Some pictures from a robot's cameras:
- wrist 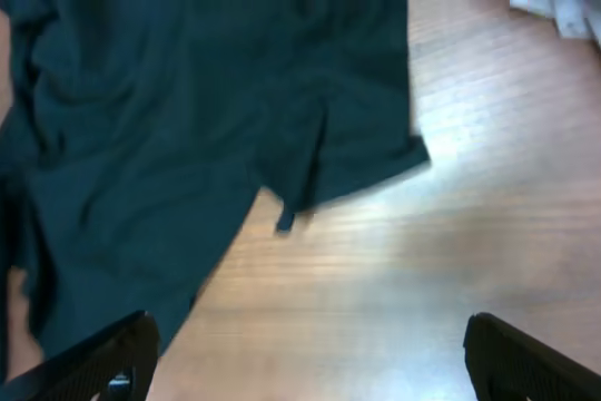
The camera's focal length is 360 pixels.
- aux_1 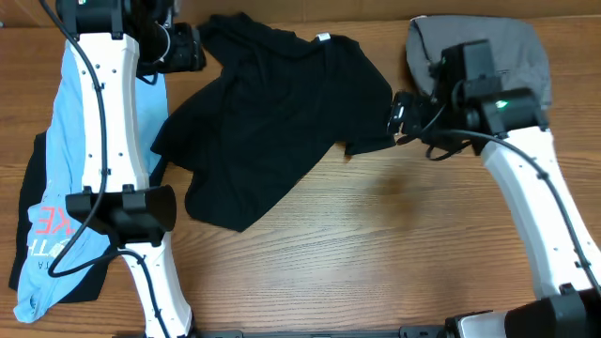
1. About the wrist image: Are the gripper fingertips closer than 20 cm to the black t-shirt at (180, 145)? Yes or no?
No
